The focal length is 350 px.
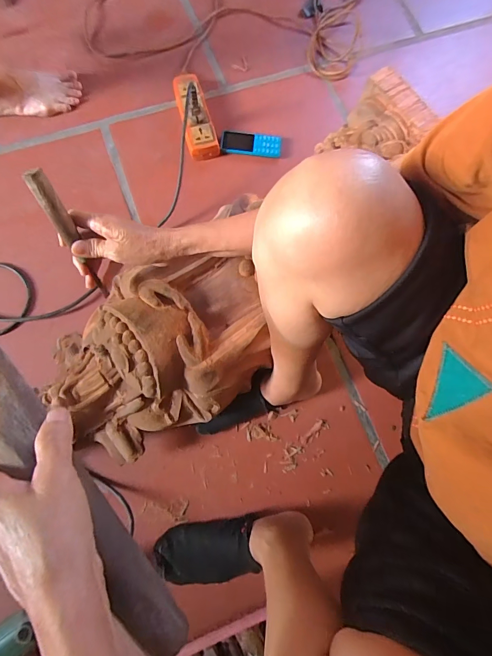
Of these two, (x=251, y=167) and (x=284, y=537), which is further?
(x=251, y=167)

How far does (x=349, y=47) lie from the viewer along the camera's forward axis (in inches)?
33.02

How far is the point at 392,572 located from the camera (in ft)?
0.892

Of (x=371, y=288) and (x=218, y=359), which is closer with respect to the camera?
(x=371, y=288)

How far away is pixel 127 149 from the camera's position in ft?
2.453

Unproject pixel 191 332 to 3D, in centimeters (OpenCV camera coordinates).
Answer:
(-7.7, 0.6, 49.7)

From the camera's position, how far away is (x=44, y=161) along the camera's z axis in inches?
29.32

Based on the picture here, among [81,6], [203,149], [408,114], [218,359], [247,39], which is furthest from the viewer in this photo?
[81,6]

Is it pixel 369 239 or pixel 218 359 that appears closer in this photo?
pixel 369 239

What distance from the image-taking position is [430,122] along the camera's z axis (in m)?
0.532

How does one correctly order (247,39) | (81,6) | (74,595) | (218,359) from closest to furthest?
(74,595) → (218,359) → (247,39) → (81,6)

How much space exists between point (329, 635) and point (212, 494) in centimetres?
35.5

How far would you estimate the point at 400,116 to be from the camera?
540 millimetres

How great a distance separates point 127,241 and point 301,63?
720mm

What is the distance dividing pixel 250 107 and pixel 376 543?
0.867 meters

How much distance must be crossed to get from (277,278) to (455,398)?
6.83 inches

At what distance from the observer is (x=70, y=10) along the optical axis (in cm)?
99.6

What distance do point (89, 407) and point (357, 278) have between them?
0.433 meters

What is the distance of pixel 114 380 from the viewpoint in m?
0.513

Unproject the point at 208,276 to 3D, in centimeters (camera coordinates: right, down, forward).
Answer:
(-5.8, -7.9, 54.0)

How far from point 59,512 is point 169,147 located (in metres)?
0.747

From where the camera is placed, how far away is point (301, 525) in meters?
0.546

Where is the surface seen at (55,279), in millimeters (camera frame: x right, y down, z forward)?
(-367, -92, 676)
